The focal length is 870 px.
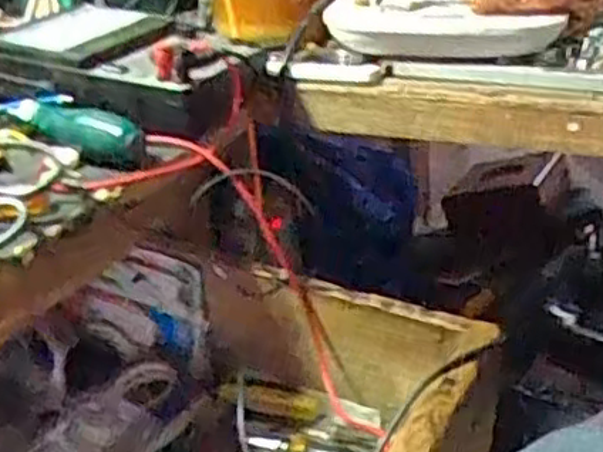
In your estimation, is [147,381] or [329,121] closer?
[147,381]

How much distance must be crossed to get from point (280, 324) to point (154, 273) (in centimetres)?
9.4

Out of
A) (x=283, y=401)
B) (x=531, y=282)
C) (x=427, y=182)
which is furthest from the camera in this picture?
(x=427, y=182)

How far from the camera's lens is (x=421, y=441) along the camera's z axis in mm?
425

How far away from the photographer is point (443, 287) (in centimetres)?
94.3

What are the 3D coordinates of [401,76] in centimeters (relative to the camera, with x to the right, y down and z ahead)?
(6.8, -10.2, 59.6)

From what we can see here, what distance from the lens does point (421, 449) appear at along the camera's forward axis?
0.420m

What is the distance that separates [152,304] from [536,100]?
0.288 meters

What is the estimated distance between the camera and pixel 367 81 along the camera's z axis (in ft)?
1.988

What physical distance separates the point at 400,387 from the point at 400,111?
0.601 feet

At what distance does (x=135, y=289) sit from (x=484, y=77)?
0.900 feet

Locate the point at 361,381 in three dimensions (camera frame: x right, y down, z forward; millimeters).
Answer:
(39, 101, 565)

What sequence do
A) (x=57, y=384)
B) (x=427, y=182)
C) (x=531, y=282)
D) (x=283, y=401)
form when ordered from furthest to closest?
(x=427, y=182)
(x=531, y=282)
(x=283, y=401)
(x=57, y=384)

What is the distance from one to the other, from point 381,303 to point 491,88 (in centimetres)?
16.2

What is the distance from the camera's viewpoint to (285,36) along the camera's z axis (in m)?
0.653

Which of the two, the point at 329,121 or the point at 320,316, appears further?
the point at 329,121

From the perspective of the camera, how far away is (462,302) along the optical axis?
3.108ft

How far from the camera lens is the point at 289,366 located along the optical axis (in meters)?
0.583

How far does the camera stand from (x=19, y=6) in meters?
0.755

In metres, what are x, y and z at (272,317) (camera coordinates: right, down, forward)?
(-0.019, 0.060, 0.570)

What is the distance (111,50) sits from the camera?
1.874 ft

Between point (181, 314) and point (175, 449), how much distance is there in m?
0.094

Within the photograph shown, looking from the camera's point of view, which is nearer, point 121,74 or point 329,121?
point 121,74
